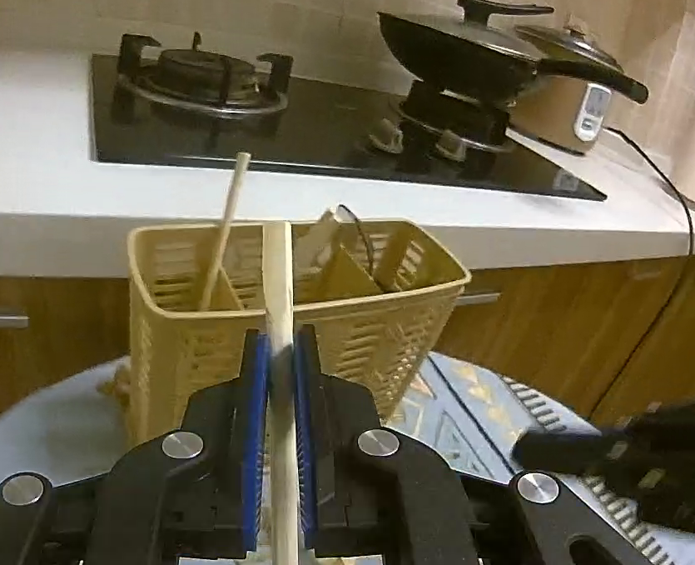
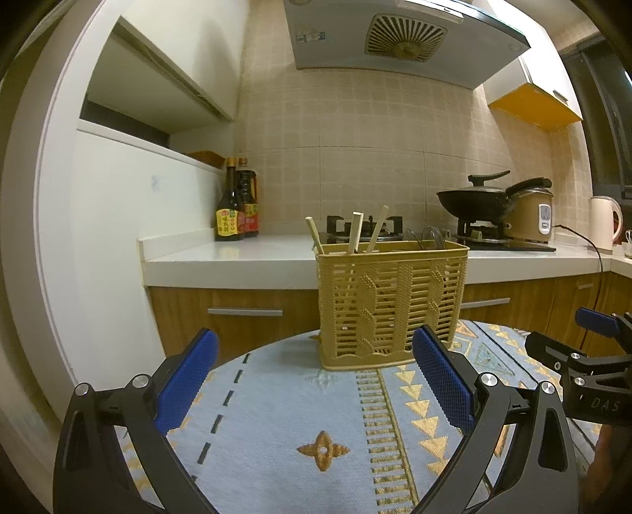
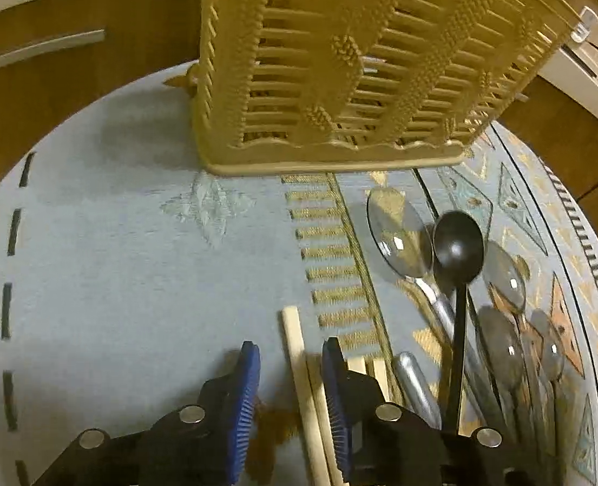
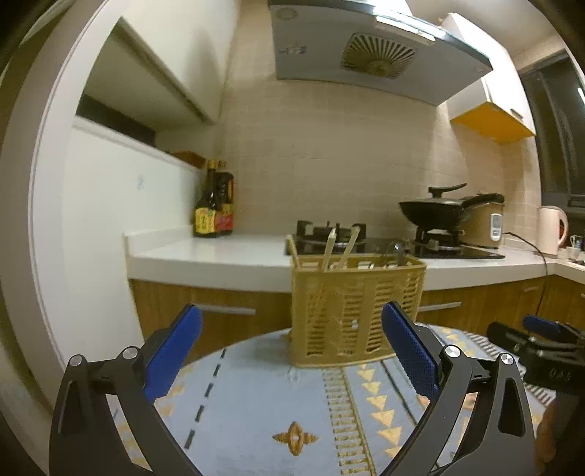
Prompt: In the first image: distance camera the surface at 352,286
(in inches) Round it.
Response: 12

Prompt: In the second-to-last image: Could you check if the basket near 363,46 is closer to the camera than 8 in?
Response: yes

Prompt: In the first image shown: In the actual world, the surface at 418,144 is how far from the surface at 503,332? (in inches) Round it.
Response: 11

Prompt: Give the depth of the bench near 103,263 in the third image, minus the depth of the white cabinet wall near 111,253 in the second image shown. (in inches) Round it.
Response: -7

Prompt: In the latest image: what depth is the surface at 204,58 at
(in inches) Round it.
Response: 23

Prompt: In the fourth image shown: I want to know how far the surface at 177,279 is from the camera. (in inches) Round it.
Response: 15

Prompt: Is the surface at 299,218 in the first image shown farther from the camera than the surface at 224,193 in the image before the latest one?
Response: yes

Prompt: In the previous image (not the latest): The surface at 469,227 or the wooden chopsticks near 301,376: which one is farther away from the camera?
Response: surface at 469,227

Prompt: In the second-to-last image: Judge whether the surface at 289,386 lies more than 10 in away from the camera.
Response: no

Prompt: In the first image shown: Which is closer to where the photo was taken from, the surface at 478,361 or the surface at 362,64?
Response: surface at 478,361

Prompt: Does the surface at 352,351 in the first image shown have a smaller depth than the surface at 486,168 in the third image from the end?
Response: yes

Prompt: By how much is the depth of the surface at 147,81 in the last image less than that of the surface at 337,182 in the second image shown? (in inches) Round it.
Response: 19

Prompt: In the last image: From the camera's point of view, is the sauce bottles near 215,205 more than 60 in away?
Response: no

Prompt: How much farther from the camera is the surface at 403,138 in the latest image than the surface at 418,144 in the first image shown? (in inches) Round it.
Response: 11

